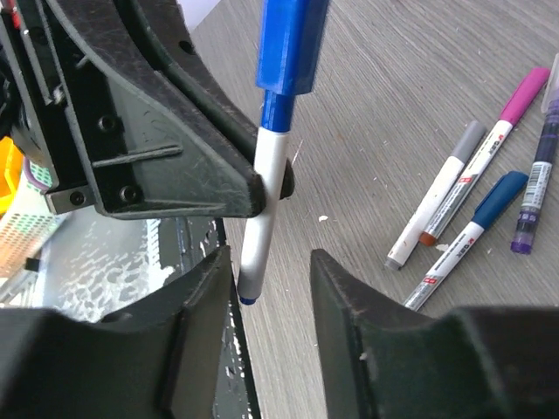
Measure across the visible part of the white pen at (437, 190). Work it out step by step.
Actual size: about 12.3 cm
Edges: (390, 267), (480, 123)
Size in the image = sqrt((480 - 390)^2 + (267 - 123)^2) = 170 px
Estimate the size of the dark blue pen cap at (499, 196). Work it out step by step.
Actual size: about 4.1 cm
Edges: (476, 223), (521, 172)
Size in the image = sqrt((521 - 476)^2 + (223 - 172)^2) = 68 px
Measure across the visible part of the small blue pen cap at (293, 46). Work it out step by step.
Actual size: about 1.5 cm
Edges: (260, 43), (319, 49)
Size in the image = sqrt((319 - 260)^2 + (49 - 43)^2) = 59 px
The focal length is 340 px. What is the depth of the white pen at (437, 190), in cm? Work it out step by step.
Depth = focal length * actual size / size in the image = 340 * 12.3 / 170 = 24.6 cm
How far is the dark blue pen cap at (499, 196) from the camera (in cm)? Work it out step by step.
Depth = focal length * actual size / size in the image = 340 * 4.1 / 68 = 20.5 cm
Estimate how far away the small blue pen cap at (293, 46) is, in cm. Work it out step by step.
Depth = focal length * actual size / size in the image = 340 * 1.5 / 59 = 8.6 cm
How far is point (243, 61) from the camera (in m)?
0.490
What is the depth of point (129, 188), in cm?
14.6
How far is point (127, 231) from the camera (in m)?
0.530
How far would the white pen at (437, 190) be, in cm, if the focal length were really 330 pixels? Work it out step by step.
Depth = focal length * actual size / size in the image = 330 * 12.3 / 170 = 23.9 cm
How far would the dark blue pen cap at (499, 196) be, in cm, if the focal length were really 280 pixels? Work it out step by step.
Depth = focal length * actual size / size in the image = 280 * 4.1 / 68 = 16.9 cm
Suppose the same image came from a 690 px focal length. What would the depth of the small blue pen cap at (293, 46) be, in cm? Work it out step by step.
Depth = focal length * actual size / size in the image = 690 * 1.5 / 59 = 17.5 cm
